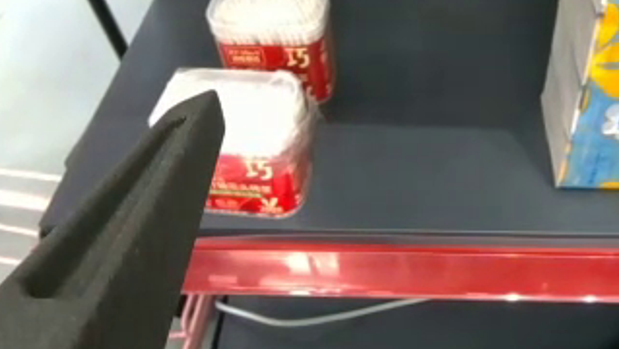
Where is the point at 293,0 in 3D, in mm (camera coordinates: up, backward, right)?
(130, -474, -11)

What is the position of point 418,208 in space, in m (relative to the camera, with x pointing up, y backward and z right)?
(-0.023, -0.433, 0.075)

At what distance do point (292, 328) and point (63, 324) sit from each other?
2.572 ft

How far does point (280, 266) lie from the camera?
0.45m

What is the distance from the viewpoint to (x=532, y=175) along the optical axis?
17.11 inches

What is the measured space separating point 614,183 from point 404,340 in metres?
0.45

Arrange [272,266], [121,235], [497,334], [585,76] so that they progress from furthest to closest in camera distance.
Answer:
[497,334] → [272,266] → [585,76] → [121,235]

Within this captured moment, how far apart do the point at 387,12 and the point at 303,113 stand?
202 mm

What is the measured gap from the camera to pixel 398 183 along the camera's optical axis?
1.474 feet

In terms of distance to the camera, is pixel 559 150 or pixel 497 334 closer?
pixel 559 150

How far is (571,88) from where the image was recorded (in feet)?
1.22

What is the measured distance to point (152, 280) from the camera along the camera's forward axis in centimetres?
9.8

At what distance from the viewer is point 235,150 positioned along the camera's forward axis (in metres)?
0.40

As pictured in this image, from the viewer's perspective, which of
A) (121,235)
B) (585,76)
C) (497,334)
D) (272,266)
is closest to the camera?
(121,235)

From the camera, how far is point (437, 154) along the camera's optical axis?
458 millimetres

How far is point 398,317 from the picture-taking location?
32.59 inches

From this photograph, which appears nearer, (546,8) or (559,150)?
(559,150)

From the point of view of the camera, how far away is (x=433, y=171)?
0.45 m

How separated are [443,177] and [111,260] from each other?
1.234ft

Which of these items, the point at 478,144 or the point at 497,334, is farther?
the point at 497,334

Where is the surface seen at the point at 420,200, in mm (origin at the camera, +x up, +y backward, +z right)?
(-18, -437, 77)

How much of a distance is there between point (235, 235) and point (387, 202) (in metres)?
0.10

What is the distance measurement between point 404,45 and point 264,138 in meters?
0.20
